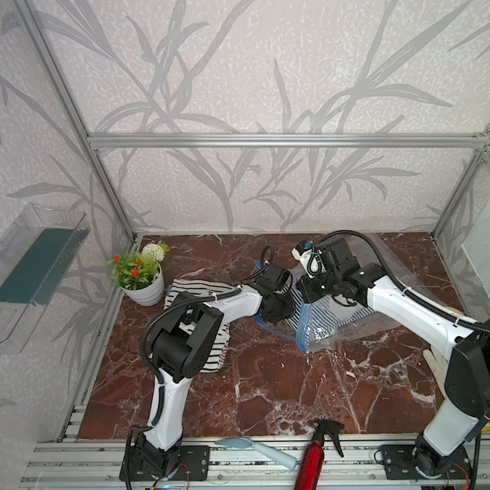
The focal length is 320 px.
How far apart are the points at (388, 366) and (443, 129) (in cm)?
72.0
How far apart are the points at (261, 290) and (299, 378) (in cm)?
30.4
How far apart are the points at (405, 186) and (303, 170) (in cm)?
37.1
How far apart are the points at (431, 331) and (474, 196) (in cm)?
76.9
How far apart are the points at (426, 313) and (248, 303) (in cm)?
34.2
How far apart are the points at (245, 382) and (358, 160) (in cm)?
76.8
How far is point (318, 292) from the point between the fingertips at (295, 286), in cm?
11.6
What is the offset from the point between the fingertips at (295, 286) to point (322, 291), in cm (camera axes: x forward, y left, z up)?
-12.3, -5.3, -0.1
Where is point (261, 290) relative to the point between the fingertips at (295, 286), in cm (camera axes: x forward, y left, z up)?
-11.6, 8.9, 0.1
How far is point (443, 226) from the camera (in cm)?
121.3
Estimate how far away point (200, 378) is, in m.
0.886
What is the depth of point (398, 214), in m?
1.221
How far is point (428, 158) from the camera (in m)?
1.037
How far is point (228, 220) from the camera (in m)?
1.226
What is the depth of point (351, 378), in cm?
88.4
